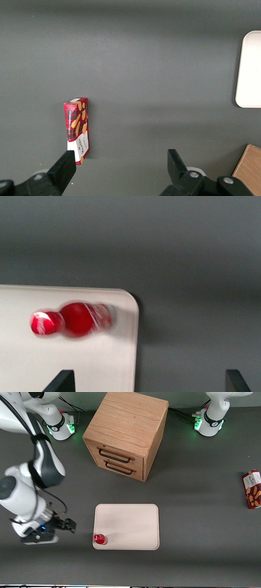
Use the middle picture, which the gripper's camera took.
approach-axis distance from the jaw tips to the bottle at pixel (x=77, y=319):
16.1 centimetres
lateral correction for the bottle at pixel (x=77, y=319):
left
